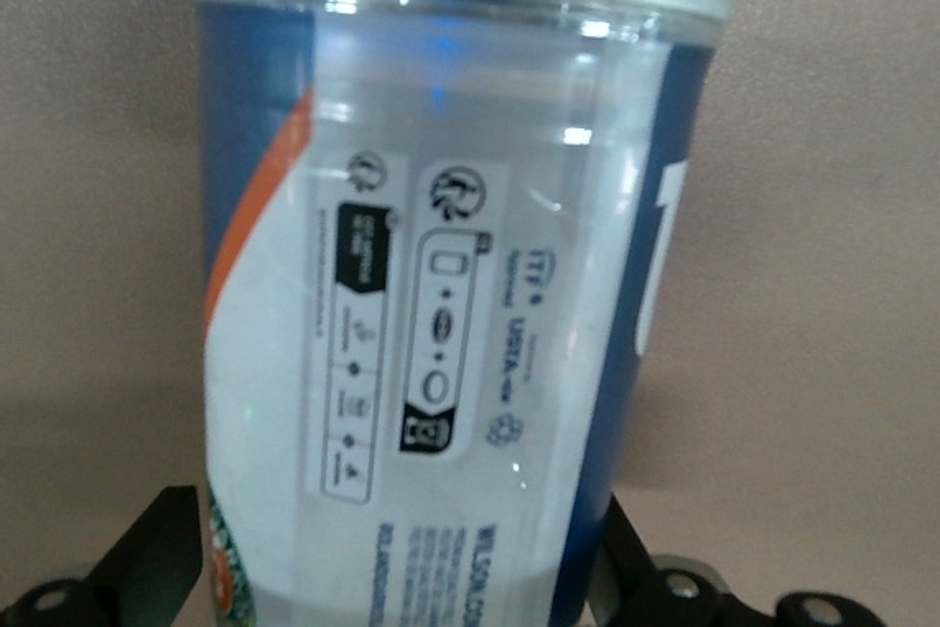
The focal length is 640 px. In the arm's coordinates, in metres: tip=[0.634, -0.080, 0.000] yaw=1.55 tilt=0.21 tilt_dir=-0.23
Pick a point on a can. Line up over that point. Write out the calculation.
Can: at (443, 343)
Where the gripper would land: (390, 480)
Gap right in the image ≈ 0.015 m
Gap up in the image ≈ 0.073 m
Image right, in the arm's axes = (cos(yaw), sin(yaw)) = (cos(1.55), sin(1.55)) = (0.021, 1.000)
Image up, in the arm's axes = (-sin(yaw), cos(yaw)) = (-1.000, 0.021)
Move = gap right * image right + gap up * image up = 0.015 * (0.021, 1.000) + 0.073 * (-1.000, 0.021) = (-0.073, 0.017) m
New position = tip + move = (0.634, -0.080) + (-0.073, 0.017) = (0.561, -0.063) m
Length of the move = sqrt((-0.073)^2 + 0.017^2) = 0.075 m
Lined up already (within 0.02 m)? 0.075 >= 0.02, so no
